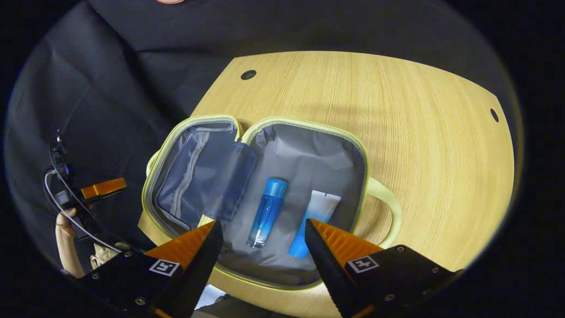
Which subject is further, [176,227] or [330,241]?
[176,227]

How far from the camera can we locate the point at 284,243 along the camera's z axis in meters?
0.235

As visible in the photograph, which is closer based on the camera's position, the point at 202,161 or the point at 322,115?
the point at 202,161

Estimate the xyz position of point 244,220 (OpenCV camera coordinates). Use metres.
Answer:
(-0.059, 0.116, 0.266)

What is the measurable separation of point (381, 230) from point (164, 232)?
36.6cm

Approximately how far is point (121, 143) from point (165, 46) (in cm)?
62.9

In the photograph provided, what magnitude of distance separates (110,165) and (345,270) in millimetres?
1100

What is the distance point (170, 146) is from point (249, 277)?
340 millimetres

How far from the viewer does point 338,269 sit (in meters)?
0.074

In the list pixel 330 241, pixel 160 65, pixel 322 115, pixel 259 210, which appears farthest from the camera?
pixel 160 65

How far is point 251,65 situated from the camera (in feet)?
1.702

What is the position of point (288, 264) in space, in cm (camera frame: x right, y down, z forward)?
(1.6, 17.6, 21.4)

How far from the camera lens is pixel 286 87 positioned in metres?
0.427

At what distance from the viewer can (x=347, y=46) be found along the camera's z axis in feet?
1.180

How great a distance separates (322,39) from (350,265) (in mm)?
517

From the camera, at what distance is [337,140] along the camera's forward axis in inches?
9.92

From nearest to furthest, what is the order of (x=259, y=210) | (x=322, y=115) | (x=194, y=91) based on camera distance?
(x=259, y=210) < (x=322, y=115) < (x=194, y=91)

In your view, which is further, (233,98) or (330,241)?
(233,98)

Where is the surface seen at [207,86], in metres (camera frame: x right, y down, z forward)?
(-0.295, -0.329, 0.598)

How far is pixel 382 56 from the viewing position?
0.378 metres

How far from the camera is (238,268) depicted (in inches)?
8.22

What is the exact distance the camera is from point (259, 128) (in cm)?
29.2

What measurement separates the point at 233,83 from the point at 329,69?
0.999 ft
